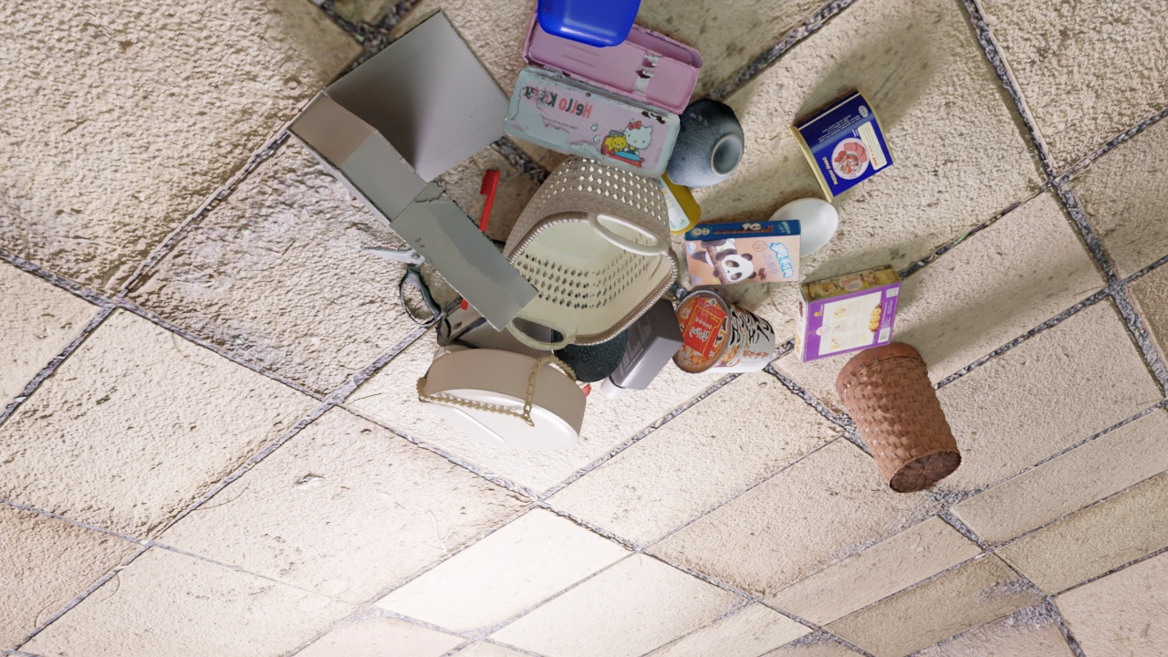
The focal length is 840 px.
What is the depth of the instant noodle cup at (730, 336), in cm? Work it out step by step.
Edges: (681, 332), (774, 332)
Actual size ≈ 13.8 cm
Apparent size = 774 − 681 = 93 px
Distance = focal length × actual size / apparent size = 840 × 13.8 / 93 = 124.6 cm
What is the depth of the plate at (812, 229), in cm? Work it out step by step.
Edges: (786, 203), (823, 246)
Actual size ≈ 7.7 cm
Apparent size = √((823 − 786)² + (246 − 203)²) = 57 px
Distance = focal length × actual size / apparent size = 840 × 7.7 / 57 = 113.5 cm
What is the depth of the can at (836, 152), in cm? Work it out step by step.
Edges: (808, 164), (879, 122)
Actual size ≈ 10.2 cm
Apparent size = √((879 − 808)² + (164 − 122)²) = 82 px
Distance = focal length × actual size / apparent size = 840 × 10.2 / 82 = 104.5 cm
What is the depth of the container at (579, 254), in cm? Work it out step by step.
Edges: (587, 158), (587, 345)
Actual size ≈ 22.5 cm
Apparent size = 345 − 158 = 187 px
Distance = focal length × actual size / apparent size = 840 × 22.5 / 187 = 101.1 cm
